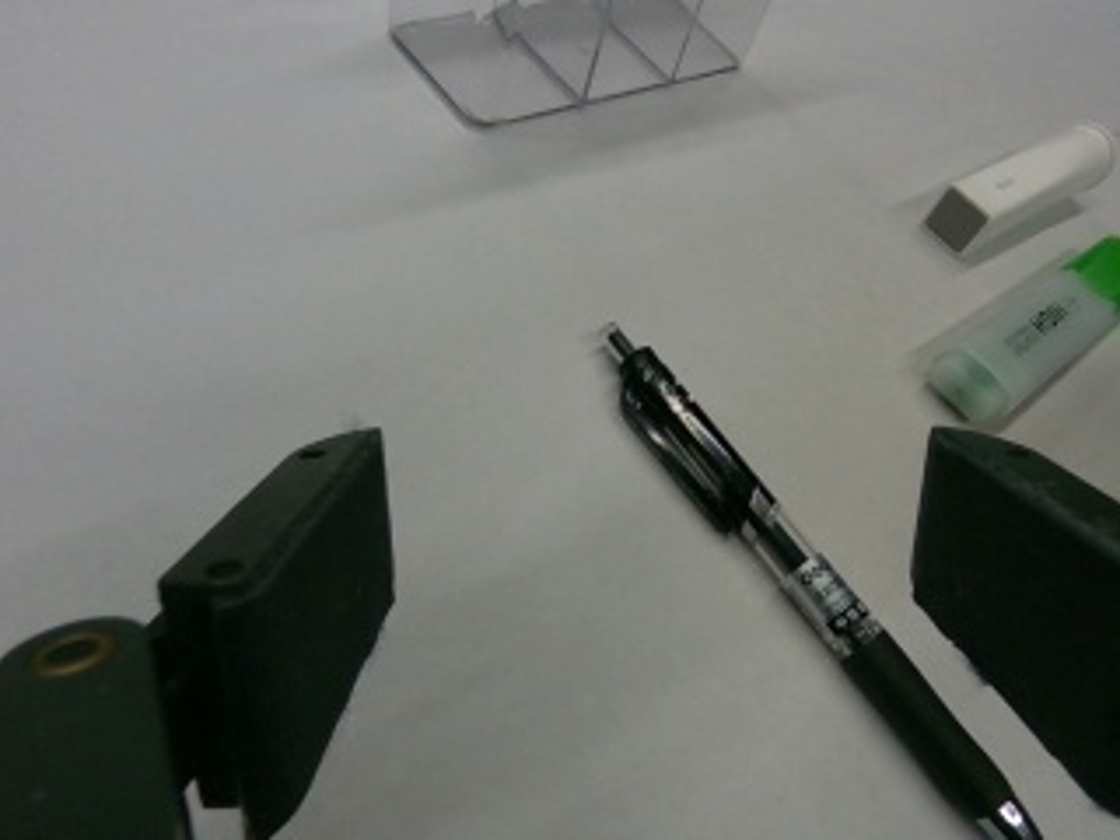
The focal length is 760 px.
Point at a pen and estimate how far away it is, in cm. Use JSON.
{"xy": [663, 414], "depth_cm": 18.4}
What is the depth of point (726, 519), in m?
0.18
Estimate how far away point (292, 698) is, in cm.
7.2
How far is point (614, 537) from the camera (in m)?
0.17
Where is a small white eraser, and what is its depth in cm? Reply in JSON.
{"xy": [1051, 169], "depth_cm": 27.0}
